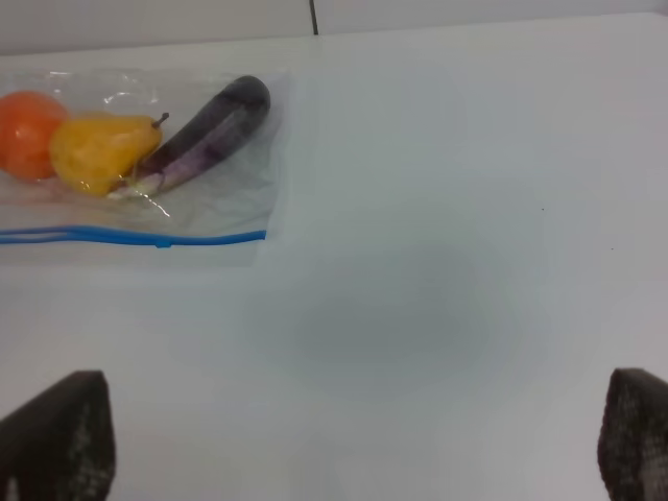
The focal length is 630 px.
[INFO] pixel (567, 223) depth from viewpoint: 0.483 metres
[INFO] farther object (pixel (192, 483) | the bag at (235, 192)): The bag at (235, 192)
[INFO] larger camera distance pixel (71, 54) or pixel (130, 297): Pixel (71, 54)
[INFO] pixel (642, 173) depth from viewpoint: 0.509 metres
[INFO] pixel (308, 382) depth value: 0.418 metres
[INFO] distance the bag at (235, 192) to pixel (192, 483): 0.251 metres
